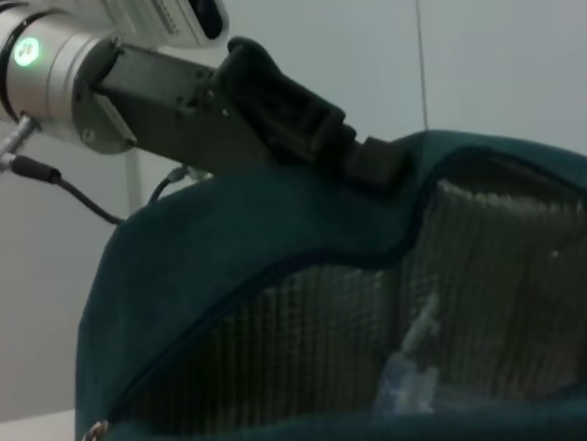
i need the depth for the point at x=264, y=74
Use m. 0.371 m.
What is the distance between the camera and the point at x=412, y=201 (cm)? 33.2 cm.
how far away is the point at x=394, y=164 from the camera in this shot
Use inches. 13.5 in.
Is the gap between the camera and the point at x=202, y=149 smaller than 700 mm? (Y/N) Y.
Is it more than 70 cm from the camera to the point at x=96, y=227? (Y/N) Y.
